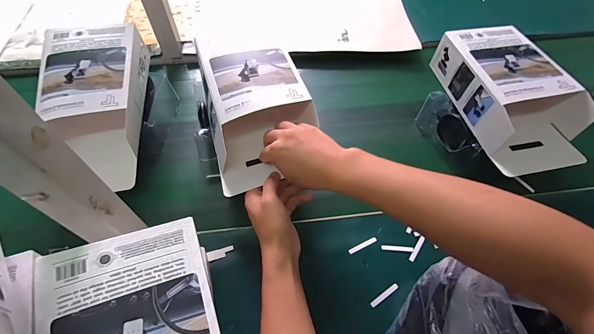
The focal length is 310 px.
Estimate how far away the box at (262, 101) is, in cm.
45.7
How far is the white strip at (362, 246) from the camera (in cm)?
44.4
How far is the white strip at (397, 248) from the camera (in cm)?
44.3
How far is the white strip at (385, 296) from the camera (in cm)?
40.4
